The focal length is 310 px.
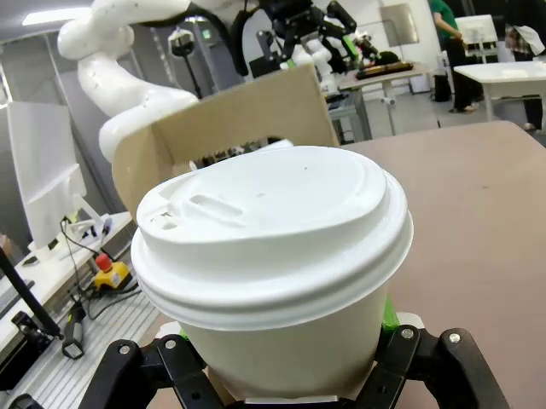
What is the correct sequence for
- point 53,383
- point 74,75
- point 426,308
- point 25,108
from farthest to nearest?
1. point 74,75
2. point 25,108
3. point 53,383
4. point 426,308

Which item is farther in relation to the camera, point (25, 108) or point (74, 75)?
point (74, 75)

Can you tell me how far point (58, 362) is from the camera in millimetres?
534

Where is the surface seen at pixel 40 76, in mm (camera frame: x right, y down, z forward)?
(-2212, -1286, 2155)

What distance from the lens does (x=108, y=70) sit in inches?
23.19

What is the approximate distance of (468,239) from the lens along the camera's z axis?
306mm

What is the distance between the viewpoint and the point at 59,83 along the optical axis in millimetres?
2375

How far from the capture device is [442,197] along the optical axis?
0.400 metres

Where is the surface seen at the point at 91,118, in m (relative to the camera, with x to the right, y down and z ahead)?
(-1.900, -0.979, 2.774)

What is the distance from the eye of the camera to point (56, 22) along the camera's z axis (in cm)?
211.2

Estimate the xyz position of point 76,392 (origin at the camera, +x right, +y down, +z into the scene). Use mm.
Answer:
(-384, 353, 444)

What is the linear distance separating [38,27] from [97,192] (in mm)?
1854

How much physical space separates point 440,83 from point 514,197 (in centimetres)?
484.3

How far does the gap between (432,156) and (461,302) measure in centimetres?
37.0

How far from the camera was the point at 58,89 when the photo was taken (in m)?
2.381

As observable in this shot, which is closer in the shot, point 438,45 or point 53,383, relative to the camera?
point 53,383

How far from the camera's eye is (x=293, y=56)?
0.447 meters

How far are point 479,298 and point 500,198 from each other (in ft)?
0.628

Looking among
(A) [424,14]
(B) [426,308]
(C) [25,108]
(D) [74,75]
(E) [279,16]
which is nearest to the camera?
(B) [426,308]

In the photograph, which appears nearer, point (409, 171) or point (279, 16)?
point (279, 16)

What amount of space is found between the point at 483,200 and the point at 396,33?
19.895 feet

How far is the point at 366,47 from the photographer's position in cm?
181.4

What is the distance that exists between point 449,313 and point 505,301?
5.7cm
